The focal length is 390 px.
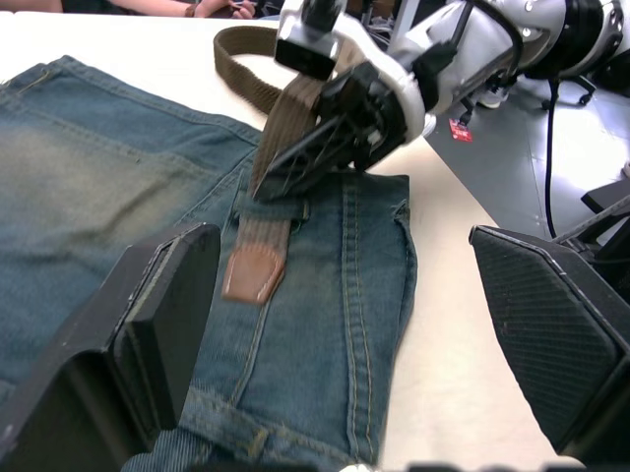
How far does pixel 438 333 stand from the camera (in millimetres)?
227

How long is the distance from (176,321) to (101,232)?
0.202 m

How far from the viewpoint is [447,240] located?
28.4 centimetres

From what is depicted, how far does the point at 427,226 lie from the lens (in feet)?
0.958

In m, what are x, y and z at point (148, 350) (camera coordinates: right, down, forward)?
(-0.026, 0.018, 0.061)

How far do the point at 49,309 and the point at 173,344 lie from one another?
170 millimetres

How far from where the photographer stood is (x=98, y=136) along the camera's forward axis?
319mm

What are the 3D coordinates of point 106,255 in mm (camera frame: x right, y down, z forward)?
(-121, 12, 227)

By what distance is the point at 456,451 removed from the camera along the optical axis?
0.180 m

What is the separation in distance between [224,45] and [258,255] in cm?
31.0

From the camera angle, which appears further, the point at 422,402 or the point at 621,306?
the point at 422,402

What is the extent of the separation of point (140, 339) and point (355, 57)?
0.782 feet

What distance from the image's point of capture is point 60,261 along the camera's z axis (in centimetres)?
21.8

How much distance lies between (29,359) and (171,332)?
0.160 metres

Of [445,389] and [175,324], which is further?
[445,389]

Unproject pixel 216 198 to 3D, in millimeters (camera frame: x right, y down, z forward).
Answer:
(-69, -26, 276)

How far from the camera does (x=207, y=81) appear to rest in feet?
1.372

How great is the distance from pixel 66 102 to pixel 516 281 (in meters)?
0.401

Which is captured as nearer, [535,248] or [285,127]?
[535,248]

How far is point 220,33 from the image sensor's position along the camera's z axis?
0.421 m

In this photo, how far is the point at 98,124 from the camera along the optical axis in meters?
0.333
